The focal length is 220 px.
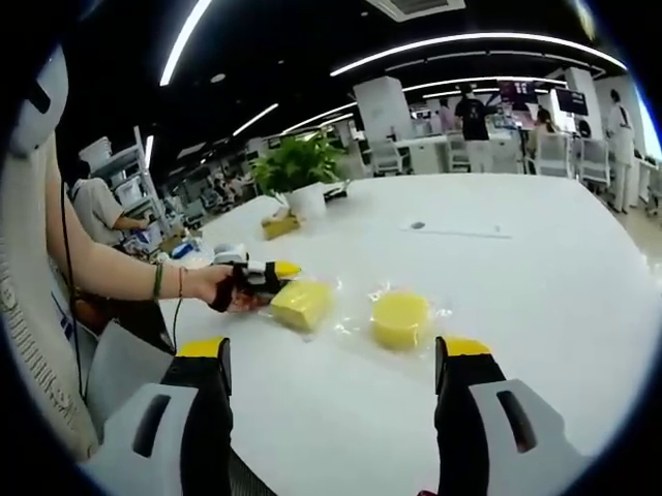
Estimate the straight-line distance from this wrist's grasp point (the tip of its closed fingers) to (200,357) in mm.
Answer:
88

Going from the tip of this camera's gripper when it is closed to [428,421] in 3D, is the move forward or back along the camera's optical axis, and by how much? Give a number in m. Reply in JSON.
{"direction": "forward", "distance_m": 0.026}

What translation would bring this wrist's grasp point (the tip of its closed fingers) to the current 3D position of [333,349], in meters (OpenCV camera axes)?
(-0.009, 0.094, 0.157)

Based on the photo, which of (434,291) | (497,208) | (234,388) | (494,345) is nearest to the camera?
(494,345)

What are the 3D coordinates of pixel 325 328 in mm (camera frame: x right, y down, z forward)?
(-11, 133, 329)

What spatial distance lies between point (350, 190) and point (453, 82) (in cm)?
579.5

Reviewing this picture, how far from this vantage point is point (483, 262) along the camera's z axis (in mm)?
335

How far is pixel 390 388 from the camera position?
0.207 metres

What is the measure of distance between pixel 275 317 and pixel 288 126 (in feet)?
17.726

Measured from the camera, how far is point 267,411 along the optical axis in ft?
0.686

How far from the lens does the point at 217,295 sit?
363 millimetres

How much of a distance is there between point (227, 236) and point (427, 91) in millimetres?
6126

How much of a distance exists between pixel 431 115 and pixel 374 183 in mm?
5072

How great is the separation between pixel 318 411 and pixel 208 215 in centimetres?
560.7

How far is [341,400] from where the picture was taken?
0.209m

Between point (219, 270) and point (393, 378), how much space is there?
0.347 m

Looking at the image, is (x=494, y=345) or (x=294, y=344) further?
(x=294, y=344)

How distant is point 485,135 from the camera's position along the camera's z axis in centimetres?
192.0

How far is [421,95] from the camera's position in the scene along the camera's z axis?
14.814 ft

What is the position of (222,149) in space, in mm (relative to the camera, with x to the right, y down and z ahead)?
(-2824, -2463, 4758)

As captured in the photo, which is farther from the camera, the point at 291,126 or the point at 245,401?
the point at 291,126

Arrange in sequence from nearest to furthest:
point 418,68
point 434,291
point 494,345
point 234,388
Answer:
1. point 494,345
2. point 234,388
3. point 434,291
4. point 418,68

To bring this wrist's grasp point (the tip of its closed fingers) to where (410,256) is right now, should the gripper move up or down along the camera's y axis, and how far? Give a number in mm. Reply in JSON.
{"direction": "up", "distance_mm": 30}

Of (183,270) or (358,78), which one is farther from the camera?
(358,78)

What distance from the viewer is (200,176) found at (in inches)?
180.90

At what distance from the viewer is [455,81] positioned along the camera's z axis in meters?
3.854

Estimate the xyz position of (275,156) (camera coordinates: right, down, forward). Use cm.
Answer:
(-20.2, -31.5, 71.9)
